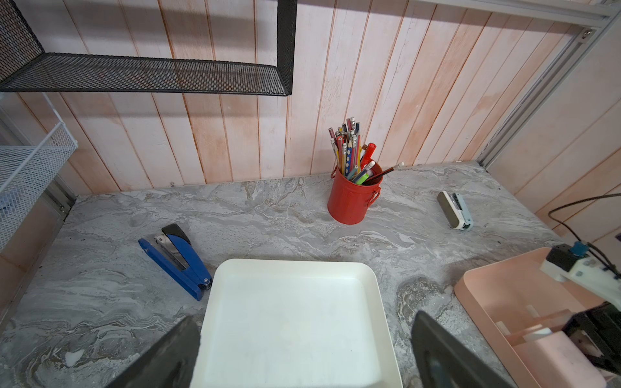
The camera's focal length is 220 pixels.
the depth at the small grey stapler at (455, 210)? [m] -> 0.510
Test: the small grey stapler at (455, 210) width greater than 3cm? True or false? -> true
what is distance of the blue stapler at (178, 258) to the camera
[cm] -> 37.1
